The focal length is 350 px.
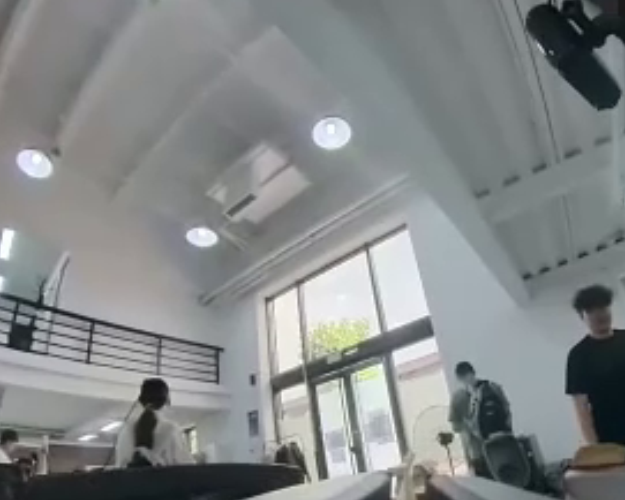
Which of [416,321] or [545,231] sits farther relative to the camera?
[416,321]

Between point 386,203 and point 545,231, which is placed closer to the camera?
point 545,231

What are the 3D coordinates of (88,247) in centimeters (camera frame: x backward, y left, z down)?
(-623.5, 410.3, -14.2)

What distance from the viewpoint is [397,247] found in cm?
569.6

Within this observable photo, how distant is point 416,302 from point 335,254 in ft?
6.256

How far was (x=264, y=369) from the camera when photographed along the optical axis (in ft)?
20.731

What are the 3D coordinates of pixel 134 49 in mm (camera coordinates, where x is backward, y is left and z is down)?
(-4638, 2547, -2802)

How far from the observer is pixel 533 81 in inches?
63.90

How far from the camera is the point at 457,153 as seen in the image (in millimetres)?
2081

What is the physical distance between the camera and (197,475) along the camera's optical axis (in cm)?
42.7

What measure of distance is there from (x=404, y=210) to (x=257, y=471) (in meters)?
5.407

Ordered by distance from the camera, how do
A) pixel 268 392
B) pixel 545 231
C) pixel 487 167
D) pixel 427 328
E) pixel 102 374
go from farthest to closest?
pixel 268 392 → pixel 102 374 → pixel 427 328 → pixel 545 231 → pixel 487 167

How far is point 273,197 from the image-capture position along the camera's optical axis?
611.7 cm

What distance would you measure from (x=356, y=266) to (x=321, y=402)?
2.439 m

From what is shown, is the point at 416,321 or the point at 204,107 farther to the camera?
the point at 204,107

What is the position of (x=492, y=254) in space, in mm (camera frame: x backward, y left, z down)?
(-2684, -1500, 6)

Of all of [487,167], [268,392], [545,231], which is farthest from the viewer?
[268,392]

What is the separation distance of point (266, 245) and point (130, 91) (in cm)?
341.1

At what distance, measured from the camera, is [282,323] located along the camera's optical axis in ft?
22.350

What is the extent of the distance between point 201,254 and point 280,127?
141.66 inches

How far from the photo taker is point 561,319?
3302 mm

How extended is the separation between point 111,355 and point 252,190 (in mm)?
3709

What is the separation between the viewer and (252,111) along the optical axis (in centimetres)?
540.6
